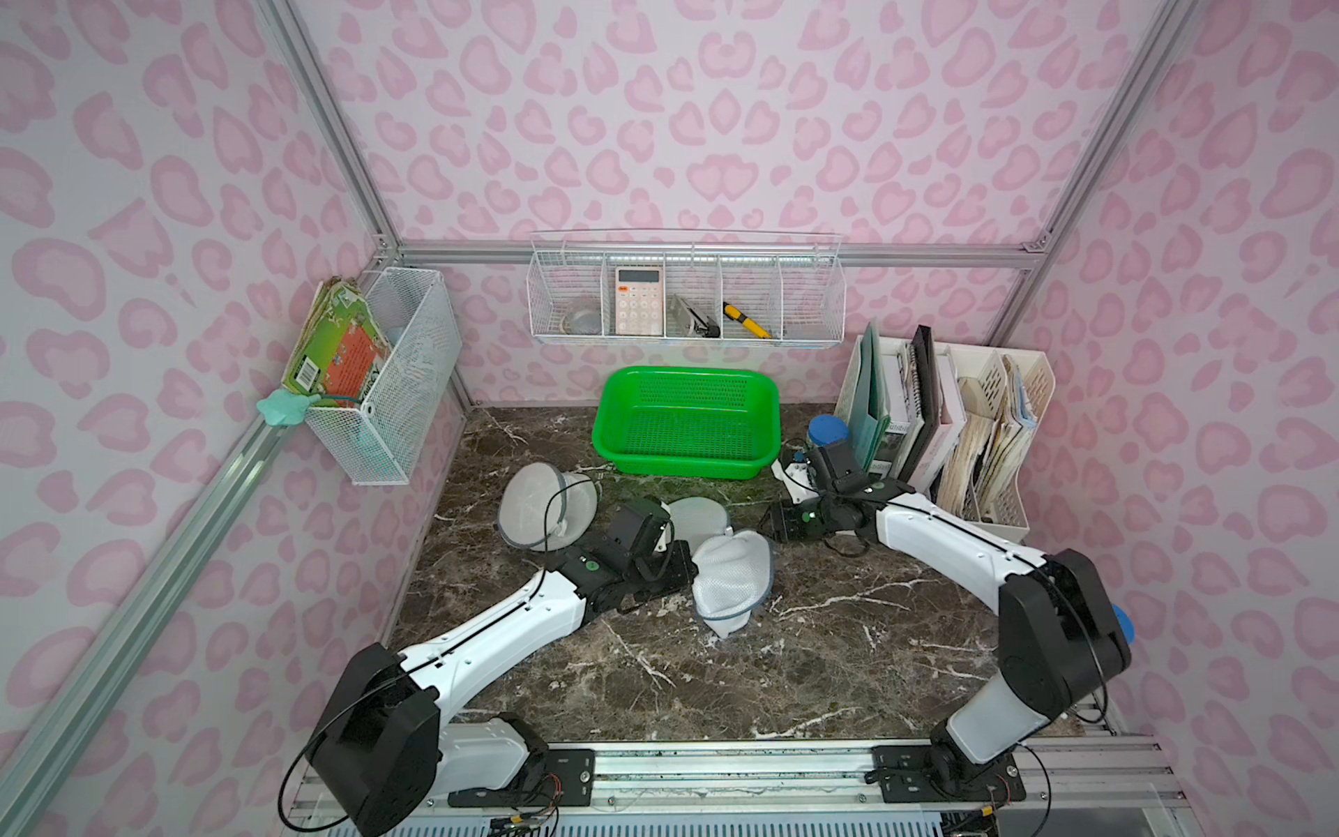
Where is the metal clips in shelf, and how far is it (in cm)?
(707, 326), 93.3 cm
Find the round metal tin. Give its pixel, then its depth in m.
(582, 321), 0.947 m
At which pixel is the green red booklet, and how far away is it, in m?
(342, 344), 0.748 m
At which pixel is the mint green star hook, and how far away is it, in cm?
(282, 406), 63.8 cm
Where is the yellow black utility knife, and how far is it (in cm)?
(727, 309), 100.6 cm
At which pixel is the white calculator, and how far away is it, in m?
(638, 289), 0.960 m
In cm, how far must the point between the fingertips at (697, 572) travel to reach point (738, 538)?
12.6
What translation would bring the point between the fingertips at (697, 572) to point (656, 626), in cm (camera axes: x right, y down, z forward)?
-6.8, 10.8, 7.1
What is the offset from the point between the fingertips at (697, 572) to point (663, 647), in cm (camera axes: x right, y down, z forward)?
-5.5, 13.7, 4.9
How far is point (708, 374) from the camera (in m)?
1.16
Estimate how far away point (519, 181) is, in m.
0.89
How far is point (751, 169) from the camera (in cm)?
88.3
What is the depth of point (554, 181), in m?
0.89
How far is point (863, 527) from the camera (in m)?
0.66
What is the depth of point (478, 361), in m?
1.18
